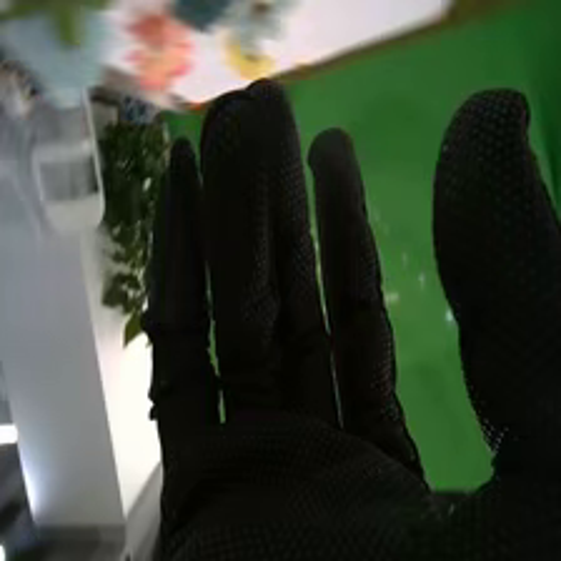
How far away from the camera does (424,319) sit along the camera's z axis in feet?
4.06

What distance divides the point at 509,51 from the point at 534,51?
73mm

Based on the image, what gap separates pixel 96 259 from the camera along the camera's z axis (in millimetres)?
2510

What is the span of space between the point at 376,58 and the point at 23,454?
11.696 ft

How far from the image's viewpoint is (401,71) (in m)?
1.12

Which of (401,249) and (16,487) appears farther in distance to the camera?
(16,487)

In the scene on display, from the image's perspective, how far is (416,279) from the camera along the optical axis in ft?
4.01

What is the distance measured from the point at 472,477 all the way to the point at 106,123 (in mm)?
2997

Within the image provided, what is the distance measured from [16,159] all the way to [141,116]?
93.3 centimetres

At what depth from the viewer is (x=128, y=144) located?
2.47m

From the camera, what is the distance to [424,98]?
3.699ft

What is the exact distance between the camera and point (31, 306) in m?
2.47

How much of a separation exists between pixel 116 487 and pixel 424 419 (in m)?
2.75

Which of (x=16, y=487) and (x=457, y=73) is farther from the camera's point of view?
(x=16, y=487)

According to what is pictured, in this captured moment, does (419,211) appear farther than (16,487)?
No

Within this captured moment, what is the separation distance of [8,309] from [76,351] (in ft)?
2.02

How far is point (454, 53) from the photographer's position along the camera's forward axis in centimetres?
107.3

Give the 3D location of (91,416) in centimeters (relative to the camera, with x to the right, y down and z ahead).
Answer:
(-177.4, 72.1, 259.5)

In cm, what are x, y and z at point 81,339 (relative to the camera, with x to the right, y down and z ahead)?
(-179.4, 30.5, 249.4)

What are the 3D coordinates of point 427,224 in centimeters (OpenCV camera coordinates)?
(60.8, -12.9, 119.0)

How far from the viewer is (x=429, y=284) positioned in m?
1.22
